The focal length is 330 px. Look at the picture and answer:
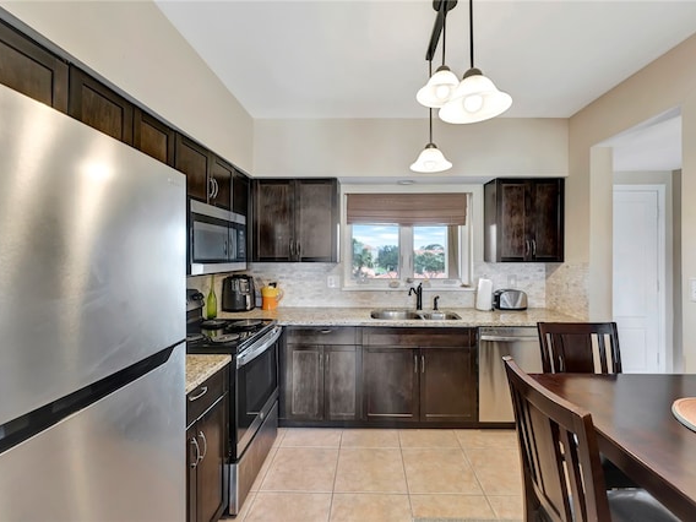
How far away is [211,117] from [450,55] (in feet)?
5.22

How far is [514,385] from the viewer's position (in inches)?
40.9

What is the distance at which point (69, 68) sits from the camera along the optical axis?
1.24 meters

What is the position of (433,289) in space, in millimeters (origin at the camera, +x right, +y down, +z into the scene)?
(868, 289, 3328)

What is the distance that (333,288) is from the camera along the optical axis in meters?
3.42

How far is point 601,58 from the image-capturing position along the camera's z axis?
201cm

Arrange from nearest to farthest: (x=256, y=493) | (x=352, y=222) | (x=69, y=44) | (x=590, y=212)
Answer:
(x=69, y=44)
(x=256, y=493)
(x=590, y=212)
(x=352, y=222)

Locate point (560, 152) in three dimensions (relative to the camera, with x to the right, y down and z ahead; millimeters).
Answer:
(1917, -975, 2908)

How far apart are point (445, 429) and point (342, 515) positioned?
3.92 feet

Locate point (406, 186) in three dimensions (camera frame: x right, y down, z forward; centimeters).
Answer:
(60, -75, 335)

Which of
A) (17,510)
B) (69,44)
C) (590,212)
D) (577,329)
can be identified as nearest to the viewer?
(17,510)

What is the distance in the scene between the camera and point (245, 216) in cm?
304

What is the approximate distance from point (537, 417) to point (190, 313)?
7.55ft

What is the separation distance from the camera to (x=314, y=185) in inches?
122

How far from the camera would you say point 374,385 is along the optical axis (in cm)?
274

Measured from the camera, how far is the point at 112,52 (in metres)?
1.39

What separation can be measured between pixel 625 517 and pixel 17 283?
179cm

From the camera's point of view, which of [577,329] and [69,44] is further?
[577,329]

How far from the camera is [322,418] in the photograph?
2.77m

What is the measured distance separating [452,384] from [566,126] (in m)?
2.48

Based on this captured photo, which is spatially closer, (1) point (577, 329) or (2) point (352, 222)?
(1) point (577, 329)

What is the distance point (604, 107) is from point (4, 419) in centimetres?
345

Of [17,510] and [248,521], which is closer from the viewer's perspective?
[17,510]
